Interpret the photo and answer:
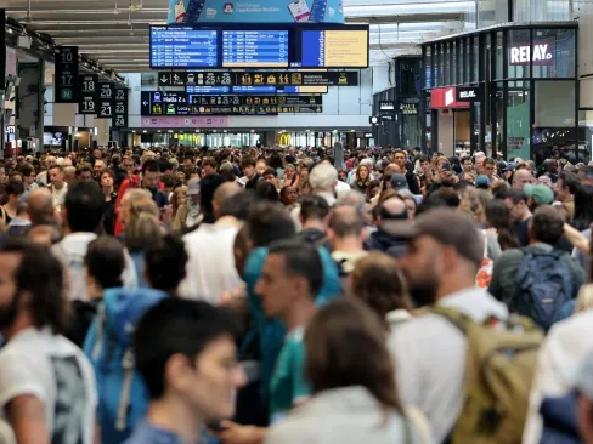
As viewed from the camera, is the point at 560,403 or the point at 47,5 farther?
the point at 47,5

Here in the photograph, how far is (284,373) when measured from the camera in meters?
4.51

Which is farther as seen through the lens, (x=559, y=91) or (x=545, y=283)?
(x=559, y=91)

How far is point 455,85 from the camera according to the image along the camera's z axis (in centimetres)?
3999

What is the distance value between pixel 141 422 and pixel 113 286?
8.49 ft

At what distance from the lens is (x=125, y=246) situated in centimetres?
708

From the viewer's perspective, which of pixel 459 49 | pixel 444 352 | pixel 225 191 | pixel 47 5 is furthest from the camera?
pixel 459 49

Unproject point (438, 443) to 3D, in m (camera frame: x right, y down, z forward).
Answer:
(0.46, 0.72, 4.19)

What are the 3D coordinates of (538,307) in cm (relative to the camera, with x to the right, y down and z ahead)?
(138, 49, 736)

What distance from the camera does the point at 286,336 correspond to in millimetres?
5152

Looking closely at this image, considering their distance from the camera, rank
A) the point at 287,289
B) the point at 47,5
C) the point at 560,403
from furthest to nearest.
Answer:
the point at 47,5 > the point at 287,289 > the point at 560,403

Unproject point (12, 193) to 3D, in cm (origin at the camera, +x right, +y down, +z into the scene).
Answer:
(-260, -26, 1178)

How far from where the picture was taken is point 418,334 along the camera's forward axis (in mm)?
4133

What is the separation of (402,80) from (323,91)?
14.8 metres

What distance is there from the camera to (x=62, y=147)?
48544 millimetres

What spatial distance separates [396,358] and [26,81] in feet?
126

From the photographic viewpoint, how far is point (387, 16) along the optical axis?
3559 centimetres

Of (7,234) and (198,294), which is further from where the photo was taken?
(7,234)

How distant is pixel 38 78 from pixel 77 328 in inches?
1434

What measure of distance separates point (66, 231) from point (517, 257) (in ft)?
8.74

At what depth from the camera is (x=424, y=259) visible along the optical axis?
4.42 m

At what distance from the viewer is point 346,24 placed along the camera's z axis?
954 inches

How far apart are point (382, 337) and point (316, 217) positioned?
4588 mm
